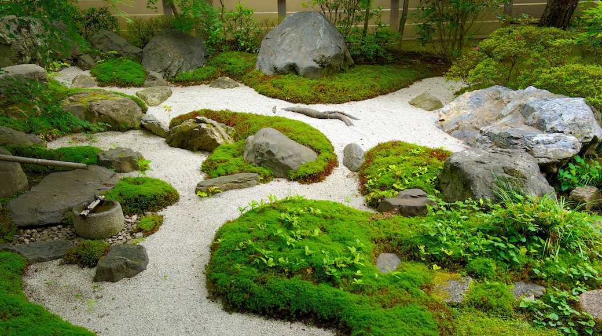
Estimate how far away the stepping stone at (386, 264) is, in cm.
468.8
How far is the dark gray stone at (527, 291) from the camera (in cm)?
424.8
